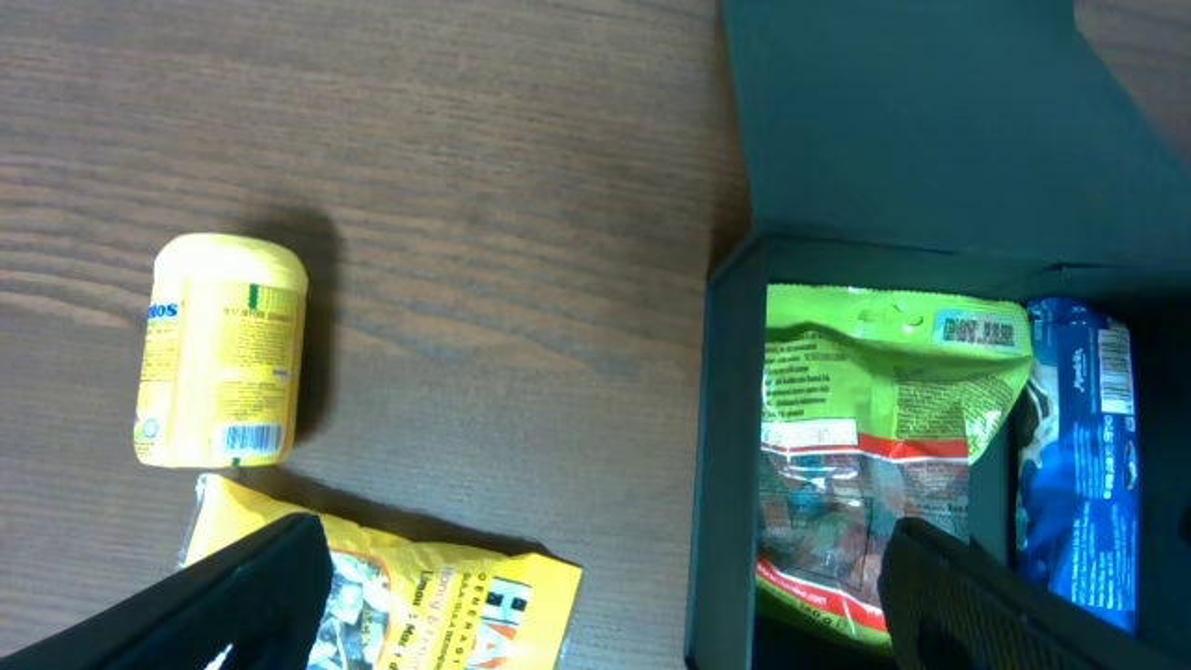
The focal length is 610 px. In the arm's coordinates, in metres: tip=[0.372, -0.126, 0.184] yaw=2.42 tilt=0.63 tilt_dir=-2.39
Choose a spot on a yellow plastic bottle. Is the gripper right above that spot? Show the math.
Yellow plastic bottle: at (216, 399)
Where the gripper would land: (568, 476)
Error right in the picture ≈ -0.138 m
Error up in the picture ≈ 0.031 m
Picture right, in the arm's axes = (cos(yaw), sin(yaw)) = (cos(2.42), sin(2.42)) = (-0.751, 0.661)
Picture up, in the arm's axes = (-sin(yaw), cos(yaw)) = (-0.661, -0.751)
Move = error right · picture right + error up · picture up = -0.138 · (-0.751, 0.661) + 0.031 · (-0.661, -0.751) = (0.083, -0.114) m
Target = tip + move = (0.372, -0.126) + (0.083, -0.114) = (0.455, -0.240) m
Length of the move = √(0.083² + (-0.114)²) = 0.141 m
Lined up (within 0.02 m)? 0.141 ≥ 0.02, so no
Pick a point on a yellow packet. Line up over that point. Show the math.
Yellow packet: at (436, 605)
Where the gripper would land: (568, 476)
Error right in the picture ≈ -0.054 m
Error up in the picture ≈ -0.052 m
Picture right, in the arm's axes = (cos(yaw), sin(yaw)) = (cos(2.42), sin(2.42)) = (-0.751, 0.661)
Picture up, in the arm's axes = (-sin(yaw), cos(yaw)) = (-0.661, -0.751)
Move = error right · picture right + error up · picture up = -0.054 · (-0.751, 0.661) + (-0.052) · (-0.661, -0.751) = (0.075, 0.003) m
Target = tip + move = (0.372, -0.126) + (0.075, 0.003) = (0.447, -0.123) m
Length of the move = √(0.075² + 0.003²) = 0.075 m
Already lined up (within 0.02 m)? 0.075 ≥ 0.02, so no
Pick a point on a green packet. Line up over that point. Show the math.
Green packet: at (896, 363)
Where the gripper would land: (568, 476)
Error right in the picture ≈ 0.141 m
Error up in the picture ≈ 0.052 m
Picture right, in the arm's axes = (cos(yaw), sin(yaw)) = (cos(2.42), sin(2.42)) = (-0.751, 0.661)
Picture up, in the arm's axes = (-sin(yaw), cos(yaw)) = (-0.661, -0.751)
Move = error right · picture right + error up · picture up = 0.141 · (-0.751, 0.661) + 0.052 · (-0.661, -0.751) = (-0.140, 0.054) m
Target = tip + move = (0.372, -0.126) + (-0.140, 0.054) = (0.232, -0.072) m
Length of the move = √((-0.140)² + 0.054²) = 0.150 m
Already lined up (within 0.02 m)? 0.150 ≥ 0.02, so no
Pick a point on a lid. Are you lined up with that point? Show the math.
Lid: at (950, 133)
Where the gripper would land: (568, 476)
Error right in the picture ≈ 0.163 m
Error up in the picture ≈ 0.153 m
Picture right, in the arm's axes = (cos(yaw), sin(yaw)) = (cos(2.42), sin(2.42)) = (-0.751, 0.661)
Picture up, in the arm's axes = (-sin(yaw), cos(yaw)) = (-0.661, -0.751)
Move = error right · picture right + error up · picture up = 0.163 · (-0.751, 0.661) + 0.153 · (-0.661, -0.751) = (-0.224, -0.007) m
Target = tip + move = (0.372, -0.126) + (-0.224, -0.007) = (0.148, -0.133) m
Length of the move = √((-0.224)² + (-0.007)²) = 0.224 m
Lined up (within 0.02 m)? 0.224 ≥ 0.02, so no
